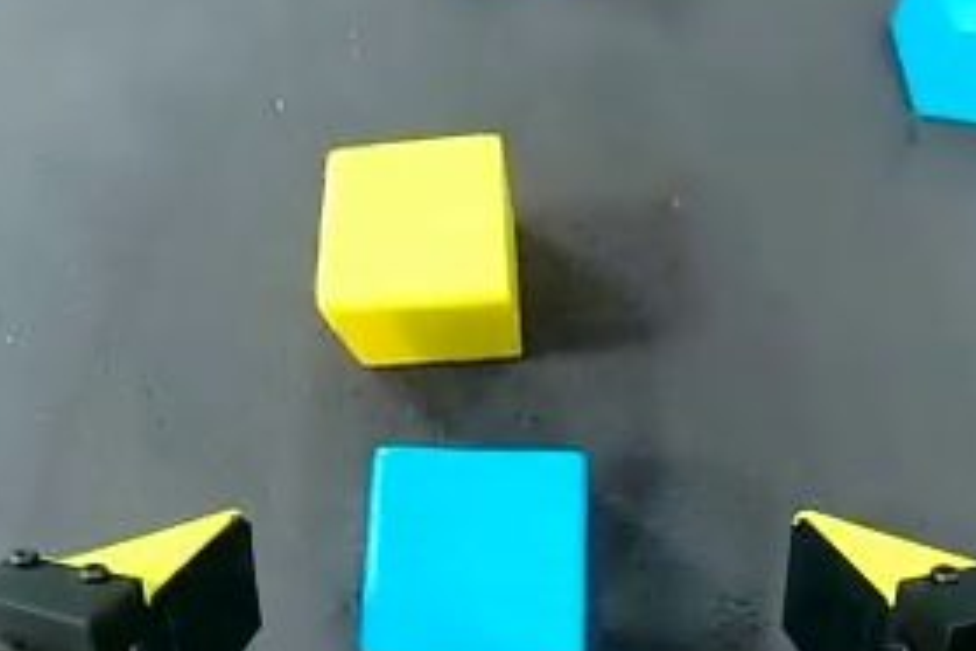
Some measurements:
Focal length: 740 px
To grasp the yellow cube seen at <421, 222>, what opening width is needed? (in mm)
roughly 30 millimetres

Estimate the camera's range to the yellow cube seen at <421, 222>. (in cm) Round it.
roughly 11 centimetres

